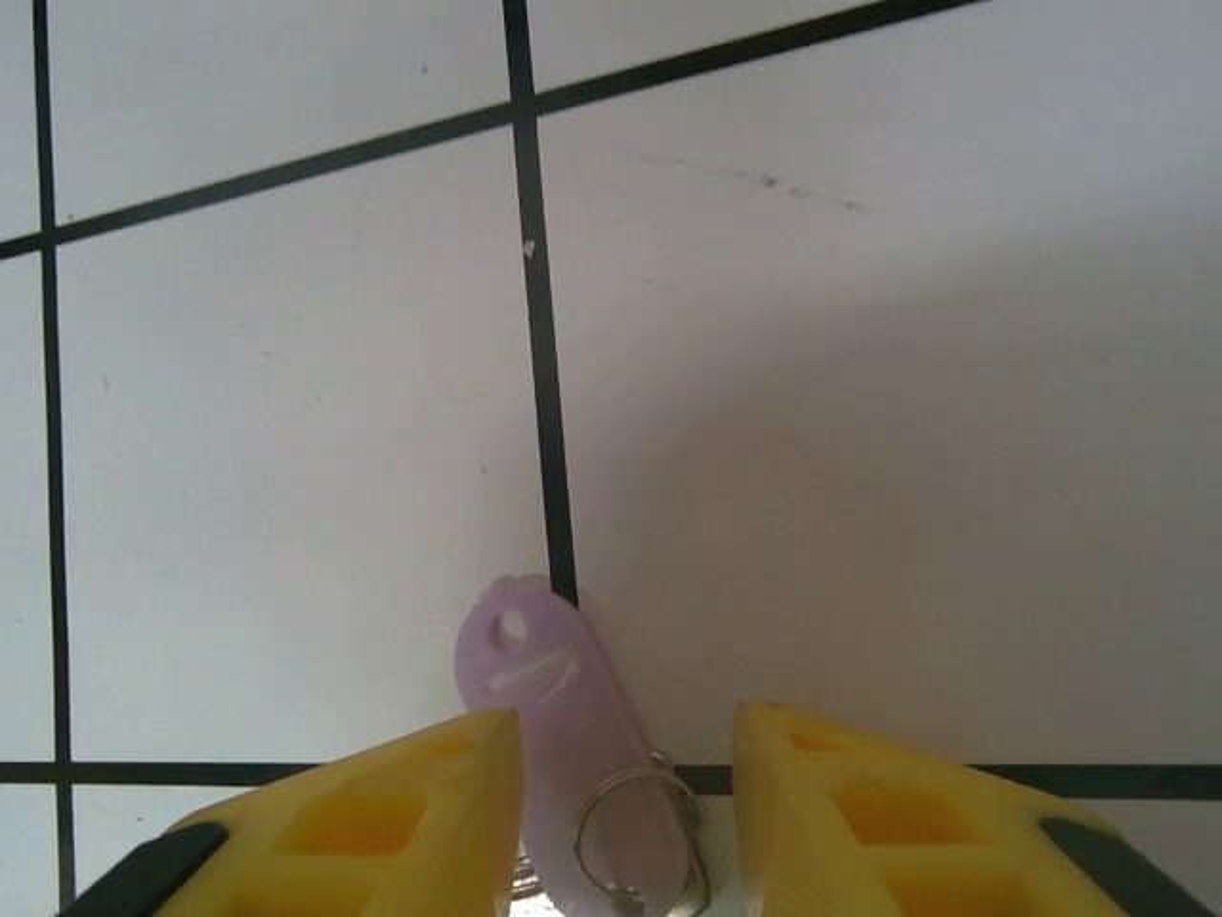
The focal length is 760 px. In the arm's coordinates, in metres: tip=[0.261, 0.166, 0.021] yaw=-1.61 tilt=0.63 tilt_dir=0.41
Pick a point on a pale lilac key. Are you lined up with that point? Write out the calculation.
Pale lilac key: at (527, 654)
Going straight down, the gripper lands at: (652, 723)
Error right in the image ≈ -0.017 m
Error up in the image ≈ 0.009 m
Image right, in the arm's axes = (cos(yaw), sin(yaw)) = (cos(-1.61), sin(-1.61)) = (-0.039, -0.999)
Image up, in the arm's axes = (-sin(yaw), cos(yaw)) = (0.999, -0.039)
Move = error right · image right + error up · image up = -0.017 · (-0.039, -0.999) + 0.009 · (0.999, -0.039) = (0.010, 0.017) m
New position = tip + move = (0.261, 0.166) + (0.010, 0.017) = (0.271, 0.183) m
Length of the move = √(0.010² + 0.017²) = 0.01972 m
Lined up (within 0.02 m)? 0.01972 < 0.02, so yes
